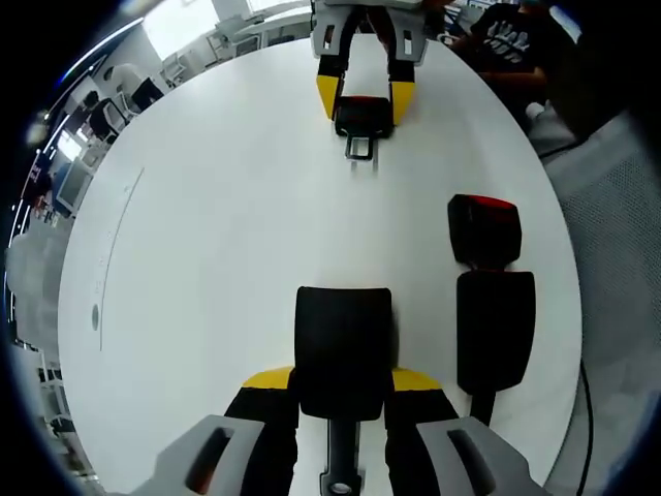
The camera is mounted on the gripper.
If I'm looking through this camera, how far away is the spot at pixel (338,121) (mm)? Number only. 163
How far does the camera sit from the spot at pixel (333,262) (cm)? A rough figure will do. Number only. 15
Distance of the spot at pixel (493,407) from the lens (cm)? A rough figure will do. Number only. 10
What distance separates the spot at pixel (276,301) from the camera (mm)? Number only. 143
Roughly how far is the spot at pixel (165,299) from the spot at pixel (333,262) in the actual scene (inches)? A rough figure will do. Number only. 6
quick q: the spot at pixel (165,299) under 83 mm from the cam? no
